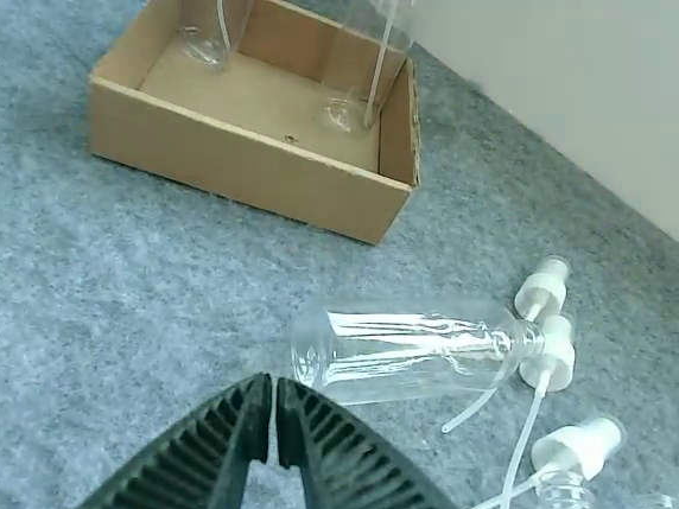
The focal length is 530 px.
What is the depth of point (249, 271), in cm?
24.6
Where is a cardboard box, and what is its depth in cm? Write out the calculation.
Pixel: (236, 133)
Edges: (108, 52), (417, 152)
Span in the image = √((417 - 108)² + (152 - 52)²) = 325 px
Actual span ≈ 15.7 cm
Depth = focal length · actual span / span in the image = 530 · 15.7 / 325 = 25.6 cm
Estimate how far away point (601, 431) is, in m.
0.228
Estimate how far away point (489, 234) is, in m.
0.325
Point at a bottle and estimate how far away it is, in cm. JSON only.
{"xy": [359, 350], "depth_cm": 23.5}
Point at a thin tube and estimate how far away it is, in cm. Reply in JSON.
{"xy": [519, 453], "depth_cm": 22.9}
